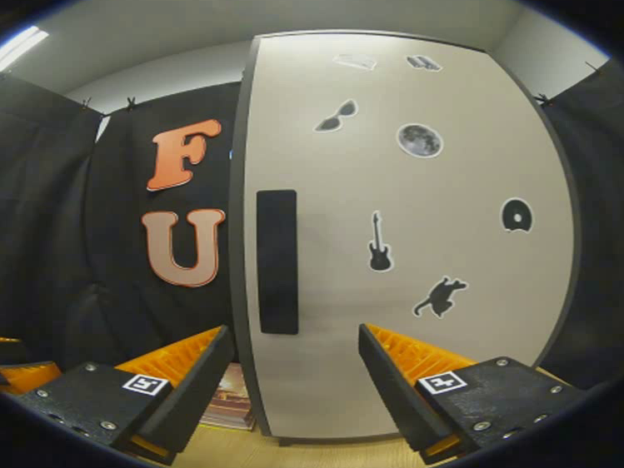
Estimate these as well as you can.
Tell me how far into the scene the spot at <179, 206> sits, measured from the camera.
about 82.6 centimetres
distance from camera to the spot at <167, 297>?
about 84.9 centimetres
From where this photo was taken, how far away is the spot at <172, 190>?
about 80.6 centimetres
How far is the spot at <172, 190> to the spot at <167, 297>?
about 47.8 centimetres
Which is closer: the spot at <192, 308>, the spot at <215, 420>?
the spot at <215, 420>
